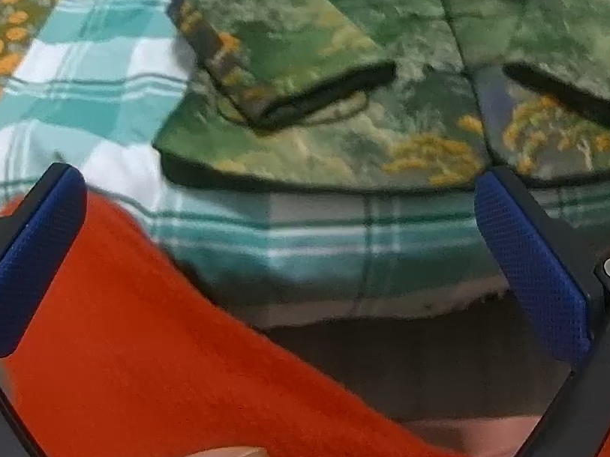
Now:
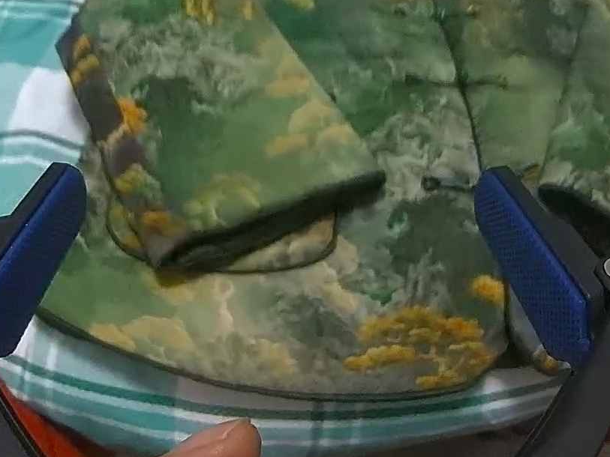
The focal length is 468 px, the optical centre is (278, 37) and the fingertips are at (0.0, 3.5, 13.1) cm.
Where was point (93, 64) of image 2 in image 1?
[198, 16]
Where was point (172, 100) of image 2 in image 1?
[254, 32]
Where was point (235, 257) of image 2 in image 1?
[306, 114]
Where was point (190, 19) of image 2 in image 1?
out of view
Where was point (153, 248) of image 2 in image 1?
[253, 110]
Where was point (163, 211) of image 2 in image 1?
[258, 87]
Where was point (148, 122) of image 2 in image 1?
[240, 45]
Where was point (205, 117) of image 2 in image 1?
[277, 40]
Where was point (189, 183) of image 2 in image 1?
[272, 72]
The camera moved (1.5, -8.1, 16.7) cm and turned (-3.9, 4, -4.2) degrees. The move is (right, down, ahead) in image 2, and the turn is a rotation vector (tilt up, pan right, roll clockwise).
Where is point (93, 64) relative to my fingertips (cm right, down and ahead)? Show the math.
Match in image 1: (198, 16)
Lens distortion: small
Corrected for the turn = (198, 16) rotated by (3.9, -4, 4.2) degrees = (166, -24)
Shift in y = -24 - 64 = -88 px
Pixels from centre = -24 - 37 = -61 px
Depth = (focal length * move down - pixels from centre * move ahead) / shift = (468 * (-8.1) - (-61) * 16.7) / (-88) = (-3790.8 - (-1018.7)) / (-88) = -2772.1 / (-88) = 31.5 cm
Right of the camera: about -13.2 cm
Down from the camera: about 1.9 cm
Offset = (right, down, depth) - fingertips = (-13.2, 1.9, 31.5) - (0.0, 3.5, 13.1) = (-13.2, -1.6, 18.4) cm
Would closing now pinch that exact spot? no
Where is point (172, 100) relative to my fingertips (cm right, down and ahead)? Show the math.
Match in image 1: (254, 32)
Lens distortion: small
Corrected for the turn = (254, 32) rotated by (3.9, -4, 4.2) degrees = (223, -3)
Shift in y = -3 - 100 = -103 px
Pixels from centre = -3 - 37 = -40 px
Depth = (focal length * move down - pixels from centre * move ahead) / shift = (468 * (-8.1) - (-40) * 16.7) / (-103) = (-3790.8 - (-668)) / (-103) = -3122.8 / (-103) = 30.3 cm
Right of the camera: about -7.1 cm
Down from the camera: about 4.2 cm
Offset = (right, down, depth) - fingertips = (-7.1, 4.2, 30.3) - (0.0, 3.5, 13.1) = (-7.1, 0.7, 17.2) cm
Would closing now pinch that exact spot? no
